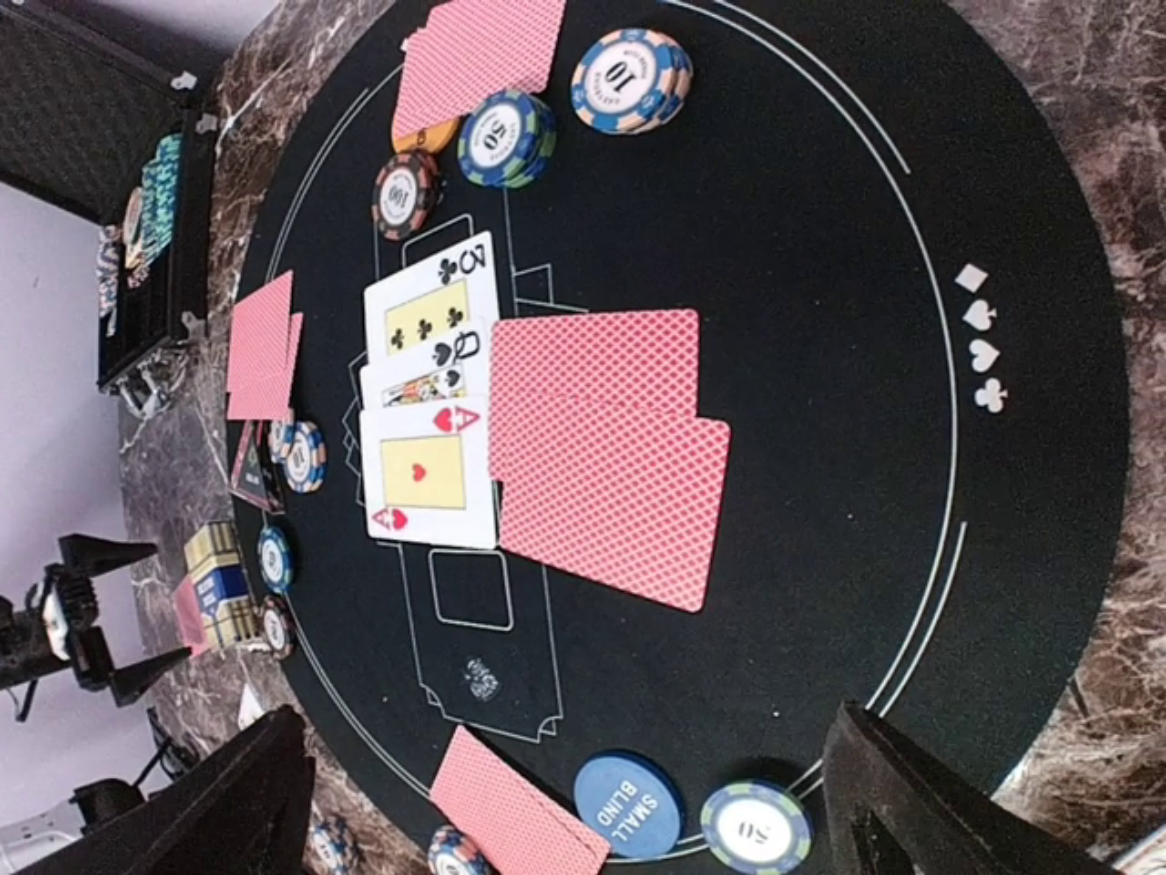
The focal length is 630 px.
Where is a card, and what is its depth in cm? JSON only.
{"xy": [423, 451], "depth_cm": 27.2}
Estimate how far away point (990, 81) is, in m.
0.132
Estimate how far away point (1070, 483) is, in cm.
12.8
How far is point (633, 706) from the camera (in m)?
0.213
